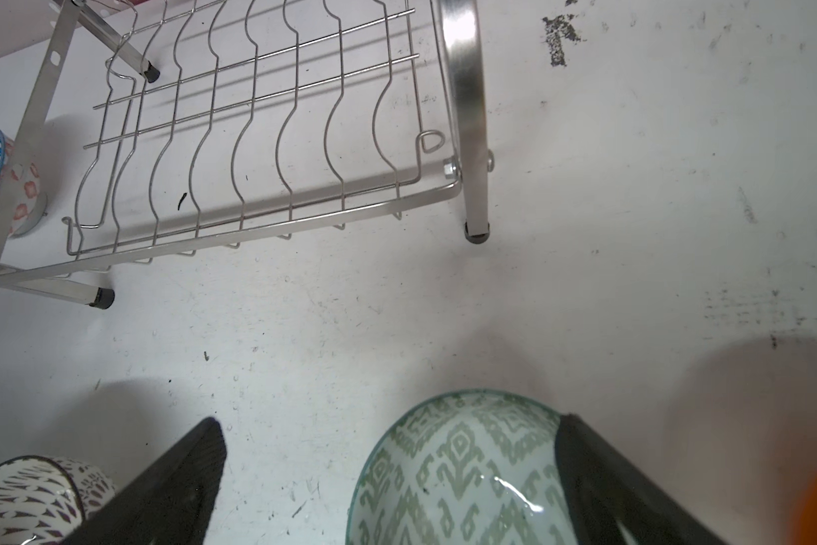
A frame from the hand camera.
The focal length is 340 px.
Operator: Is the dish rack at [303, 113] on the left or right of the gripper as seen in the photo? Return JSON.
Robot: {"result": "left"}
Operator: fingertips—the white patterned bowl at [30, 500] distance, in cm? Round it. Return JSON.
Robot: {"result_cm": 25}
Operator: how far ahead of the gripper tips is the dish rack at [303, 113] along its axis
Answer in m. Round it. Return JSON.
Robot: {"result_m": 0.24}
